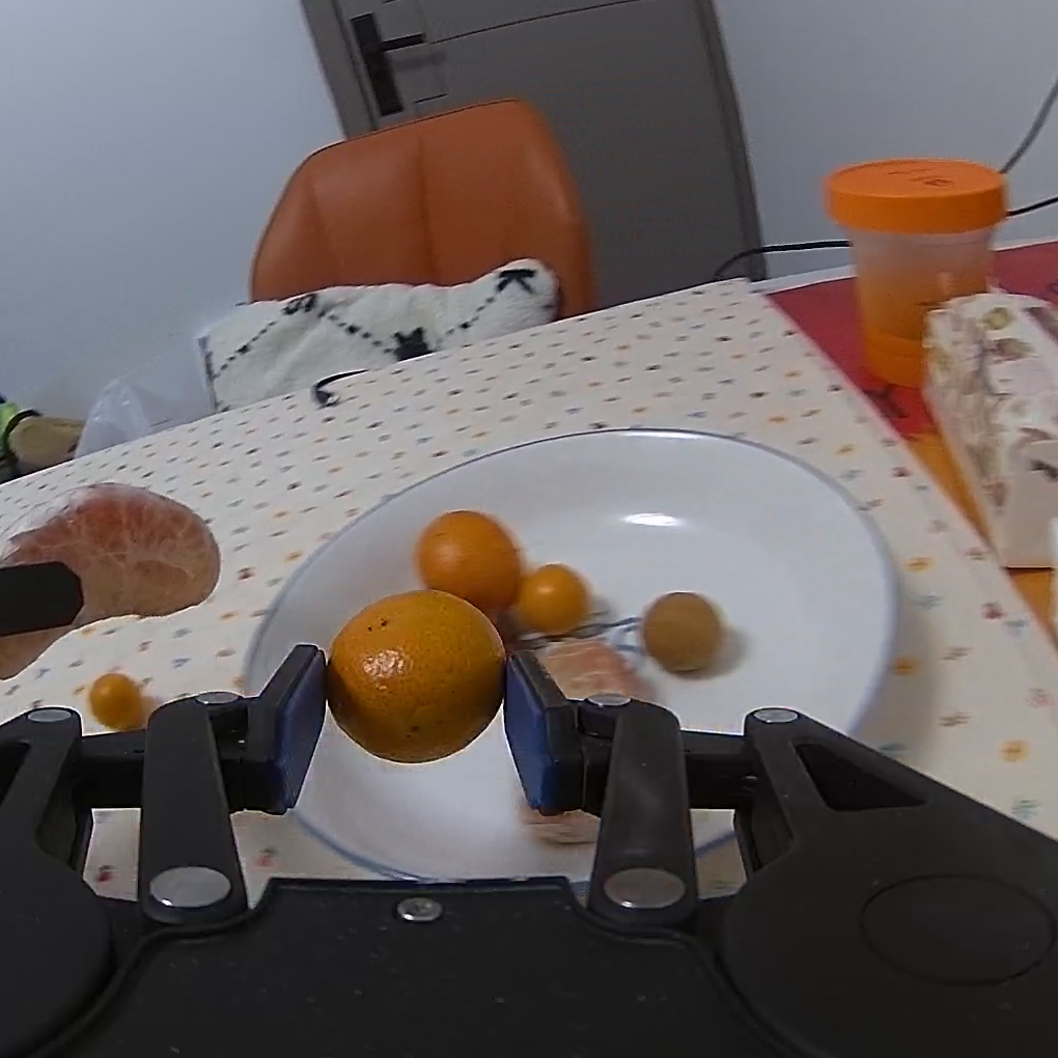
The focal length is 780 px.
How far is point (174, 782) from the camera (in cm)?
7.4
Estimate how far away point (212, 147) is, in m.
1.617
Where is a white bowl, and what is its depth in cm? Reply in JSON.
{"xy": [647, 511], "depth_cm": 29.4}
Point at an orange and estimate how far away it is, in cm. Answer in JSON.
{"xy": [463, 554], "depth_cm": 26.8}
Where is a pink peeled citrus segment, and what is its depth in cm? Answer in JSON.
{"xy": [140, 554], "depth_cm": 22.4}
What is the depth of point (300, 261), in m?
1.006
